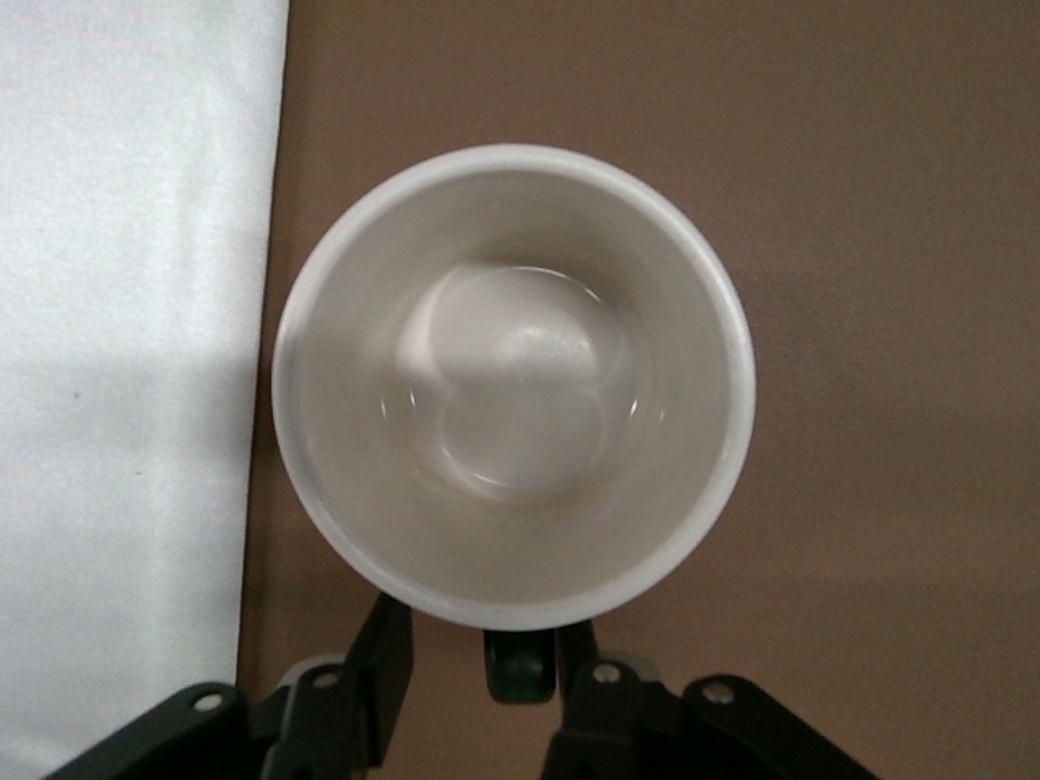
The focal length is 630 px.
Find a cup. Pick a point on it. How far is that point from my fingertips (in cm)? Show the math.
Where the fingertips would meet: pixel (482, 621), depth ≈ 16.4 cm
Cup: pixel (514, 364), depth ≈ 20.4 cm
Ahead = object depth - fingertip depth = 20.4 - 16.4 = 4.0 cm
Right of the fingertips ≈ 0.8 cm
Down from the fingertips ≈ -6.9 cm
Straight-line distance = √(ahead² + right² + down²) = √(4.0² + 0.8² + (-6.9)²) = 8.0 cm
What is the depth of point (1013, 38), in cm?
19.6
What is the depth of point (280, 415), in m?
0.128
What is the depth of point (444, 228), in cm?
15.0
